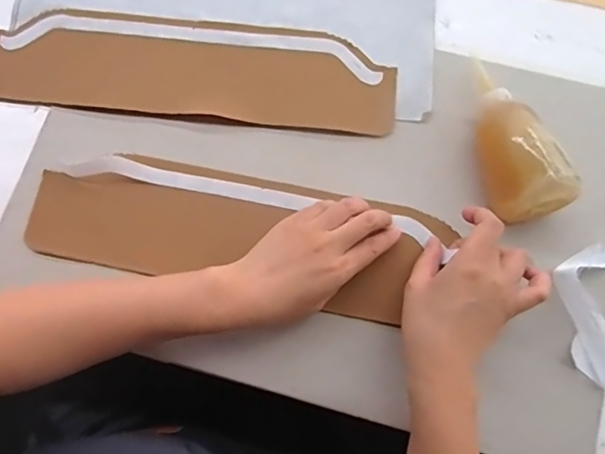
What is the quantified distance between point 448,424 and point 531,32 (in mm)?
402

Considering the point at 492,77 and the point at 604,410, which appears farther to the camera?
the point at 492,77

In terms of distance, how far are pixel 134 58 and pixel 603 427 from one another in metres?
0.549

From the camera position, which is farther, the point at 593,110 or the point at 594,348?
the point at 593,110

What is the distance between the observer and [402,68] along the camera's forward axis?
50.5cm

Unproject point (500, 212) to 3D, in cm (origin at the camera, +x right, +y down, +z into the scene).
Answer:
(17.2, -1.2, 44.6)

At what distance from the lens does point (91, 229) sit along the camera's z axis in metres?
0.449

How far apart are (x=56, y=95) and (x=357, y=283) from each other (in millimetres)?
347

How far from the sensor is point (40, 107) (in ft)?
1.584

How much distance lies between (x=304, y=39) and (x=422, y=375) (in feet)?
1.120

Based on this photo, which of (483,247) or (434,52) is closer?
(483,247)

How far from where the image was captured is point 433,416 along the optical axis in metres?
0.368

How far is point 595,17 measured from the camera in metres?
0.535

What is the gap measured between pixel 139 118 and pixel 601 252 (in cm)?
44.8

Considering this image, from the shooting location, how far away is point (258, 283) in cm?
39.1

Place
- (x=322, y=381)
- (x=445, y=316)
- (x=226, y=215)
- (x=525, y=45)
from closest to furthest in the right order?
(x=445, y=316) → (x=322, y=381) → (x=226, y=215) → (x=525, y=45)

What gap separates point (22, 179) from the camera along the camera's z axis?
0.462 metres

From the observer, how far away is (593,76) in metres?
0.516

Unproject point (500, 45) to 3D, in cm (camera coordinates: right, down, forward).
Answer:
(20.1, -18.5, 52.3)

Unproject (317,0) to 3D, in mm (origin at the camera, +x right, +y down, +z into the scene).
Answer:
(14, -234, 521)

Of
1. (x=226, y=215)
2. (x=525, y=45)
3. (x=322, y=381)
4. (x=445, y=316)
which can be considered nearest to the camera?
(x=445, y=316)

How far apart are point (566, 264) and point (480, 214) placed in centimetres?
10.7

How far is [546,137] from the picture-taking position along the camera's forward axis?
0.431 m
